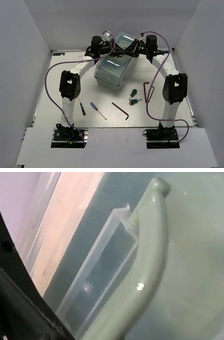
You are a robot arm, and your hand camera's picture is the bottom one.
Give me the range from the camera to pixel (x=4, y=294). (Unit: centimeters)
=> 17.1 cm
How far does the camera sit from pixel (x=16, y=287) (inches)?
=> 6.4 in
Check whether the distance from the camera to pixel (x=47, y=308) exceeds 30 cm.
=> No
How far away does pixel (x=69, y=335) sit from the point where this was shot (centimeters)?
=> 15.0 cm
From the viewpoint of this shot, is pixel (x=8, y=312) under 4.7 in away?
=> No
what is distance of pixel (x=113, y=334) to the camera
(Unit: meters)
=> 0.131 m
